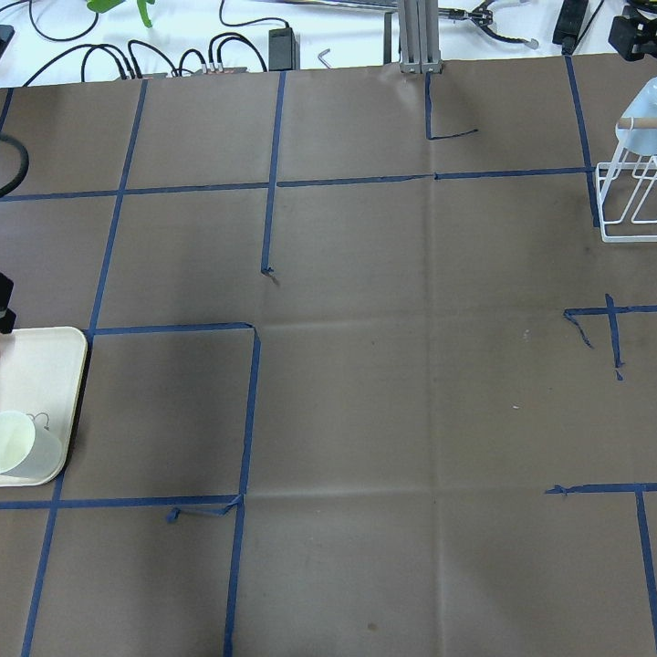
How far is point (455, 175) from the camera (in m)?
0.984
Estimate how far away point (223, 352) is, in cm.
88.0
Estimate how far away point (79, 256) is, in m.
0.960
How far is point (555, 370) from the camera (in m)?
0.846
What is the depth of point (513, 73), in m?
1.055
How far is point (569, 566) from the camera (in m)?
0.744
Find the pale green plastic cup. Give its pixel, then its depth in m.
(9, 443), 0.807 m
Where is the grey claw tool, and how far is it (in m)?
(482, 15), 1.214 m
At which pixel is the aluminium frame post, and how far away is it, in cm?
(419, 20), 97.5 cm
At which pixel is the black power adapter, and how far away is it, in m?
(284, 50), 1.202 m
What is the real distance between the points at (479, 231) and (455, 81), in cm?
28.9
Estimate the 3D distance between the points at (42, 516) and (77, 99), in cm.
70.5
